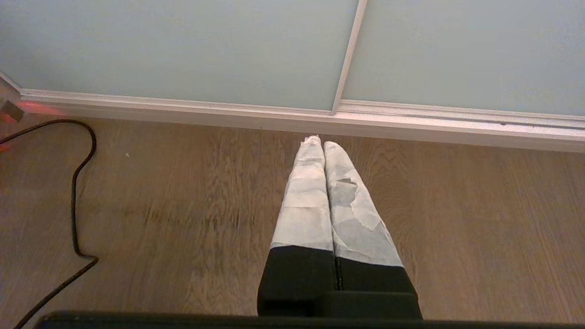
What's the camera depth reading for the wood floor at [183, 205] (centimeters)?
The wood floor at [183, 205] sits about 73.9 centimetres away.
Depth of the spot at pixel [332, 23] from the viewer (centimeters)?
53.1 centimetres from the camera.
Can you tell if the spot at pixel [510, 176] is closer to the camera than the spot at pixel [277, 71]? Return a boolean.
False
Give an estimate of the distance between the wood floor at [183, 205] and the spot at pixel [102, 177]. In centimeters, please.
22.8 centimetres
does the spot at pixel [46, 35] exceed 44 centimetres in distance from the camera
Return a boolean.
True
